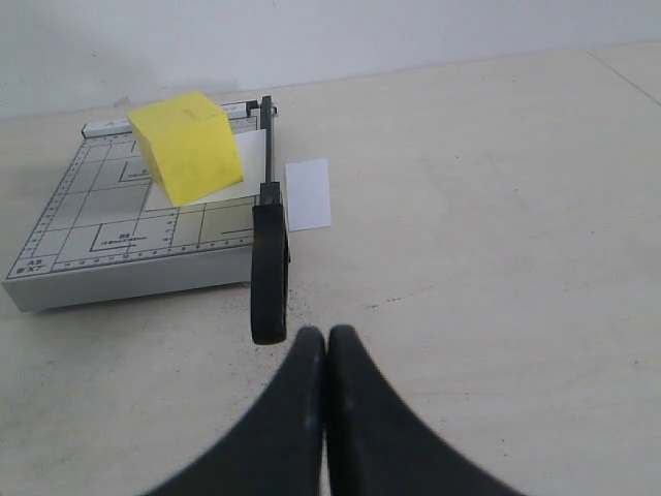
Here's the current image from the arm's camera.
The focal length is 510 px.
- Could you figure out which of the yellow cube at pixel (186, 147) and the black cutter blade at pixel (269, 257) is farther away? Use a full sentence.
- Given the yellow cube at pixel (186, 147) and the black cutter blade at pixel (269, 257), the farther one from the lens is the yellow cube.
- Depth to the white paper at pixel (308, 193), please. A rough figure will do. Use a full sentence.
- The depth of the white paper at pixel (308, 193) is 456 mm.
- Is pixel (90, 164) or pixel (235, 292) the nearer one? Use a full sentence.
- Between pixel (90, 164) and pixel (235, 292), the one closer to the camera is pixel (235, 292).
